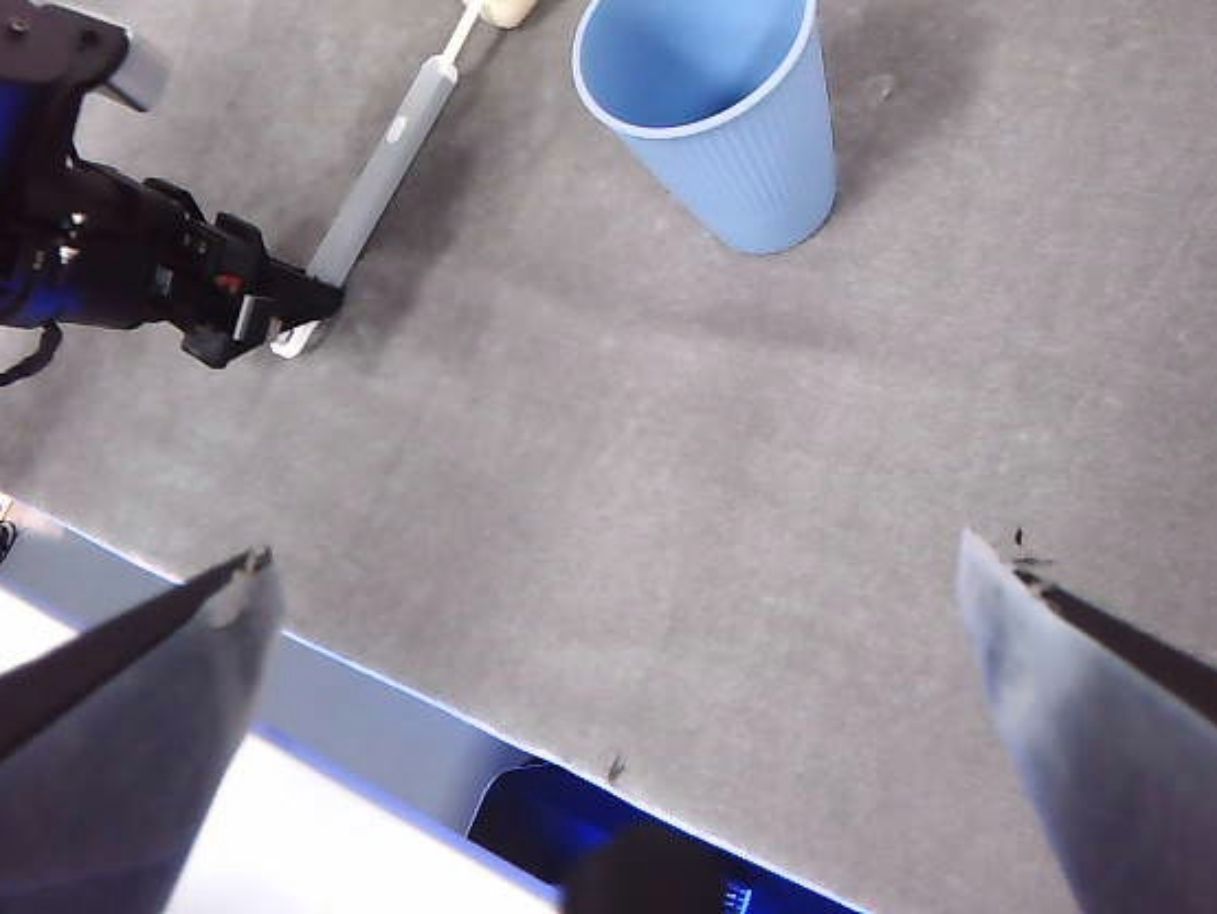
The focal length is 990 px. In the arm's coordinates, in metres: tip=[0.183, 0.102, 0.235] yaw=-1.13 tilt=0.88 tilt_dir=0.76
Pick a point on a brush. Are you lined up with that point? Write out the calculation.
Brush: pixel (405, 132)
Where the gripper would land if it went straight down: (863, 751)
Gap right in the image ~ -0.194 m
Gap up in the image ~ 0.290 m
Image right, in the arm's axes = (cos(yaw), sin(yaw)) = (cos(-1.13), sin(-1.13)) = (0.427, -0.904)
Image up, in the arm's axes = (-sin(yaw), cos(yaw)) = (0.904, 0.427)
Move = gap right * image right + gap up * image up = -0.194 * (0.427, -0.904) + 0.290 * (0.904, 0.427) = (0.179, 0.299) m
Target = tip + move = (0.183, 0.102) + (0.179, 0.299) = (0.362, 0.401) m
Length of the move = sqrt(0.179**2 + 0.299**2) = 0.348 m
Lined up (within 0.02 m)? 0.348 >= 0.02, so no
